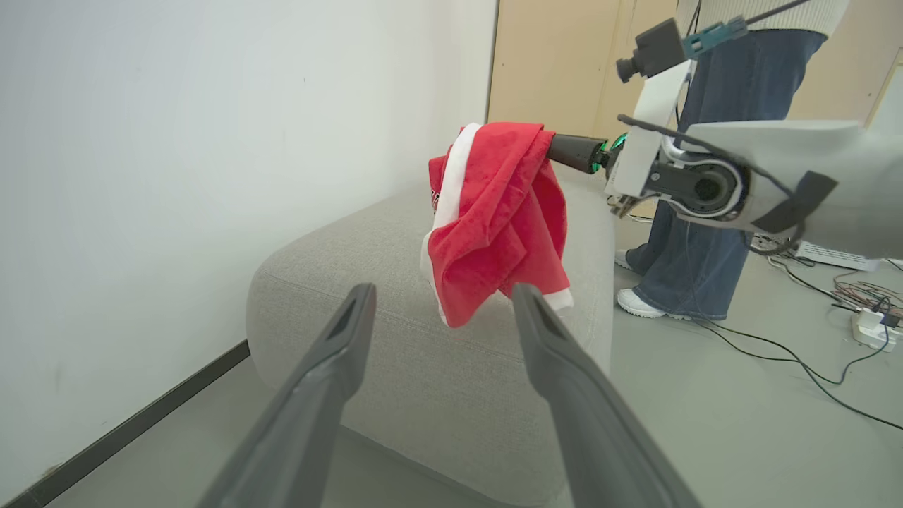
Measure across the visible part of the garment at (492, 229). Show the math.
True size ≈ 14.8 cm
Opposite edges: (485, 125), (497, 290)
Size in the image = √((497 - 485)² + (290 - 125)²) = 165 px
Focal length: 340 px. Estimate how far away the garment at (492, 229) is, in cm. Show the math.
Distance = focal length · true size / size in the image = 340 · 14.8 / 165 = 30.5 cm
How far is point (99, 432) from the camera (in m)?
0.54
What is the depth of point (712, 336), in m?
0.98
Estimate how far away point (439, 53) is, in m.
1.28
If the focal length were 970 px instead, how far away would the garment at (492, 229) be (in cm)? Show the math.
Distance = focal length · true size / size in the image = 970 · 14.8 / 165 = 87.0 cm
